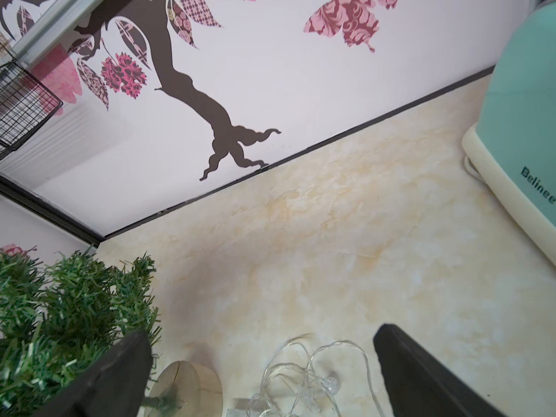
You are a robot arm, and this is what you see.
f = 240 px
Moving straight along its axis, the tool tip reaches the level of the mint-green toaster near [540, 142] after 0.180m.
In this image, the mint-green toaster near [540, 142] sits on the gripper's right.
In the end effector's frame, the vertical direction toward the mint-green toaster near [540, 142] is up.
